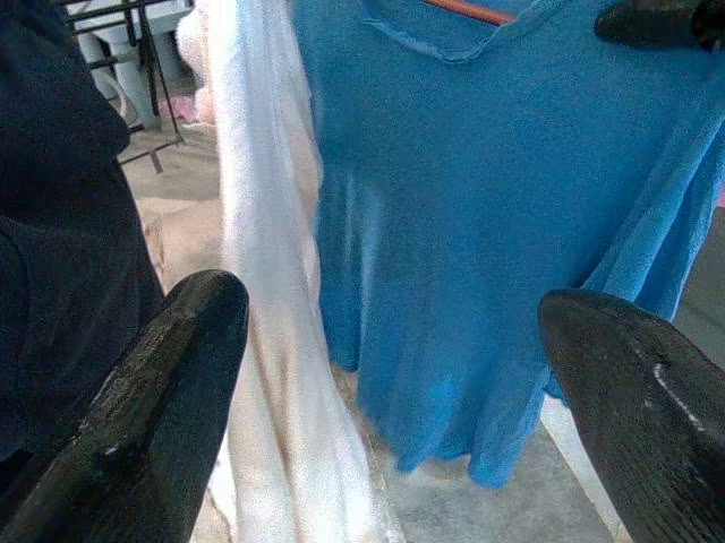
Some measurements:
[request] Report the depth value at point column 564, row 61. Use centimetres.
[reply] 32.0 cm
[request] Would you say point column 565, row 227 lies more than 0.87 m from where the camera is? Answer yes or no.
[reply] no
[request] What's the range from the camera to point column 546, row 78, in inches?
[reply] 13.1 in
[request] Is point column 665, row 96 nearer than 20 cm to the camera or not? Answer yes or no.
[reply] no
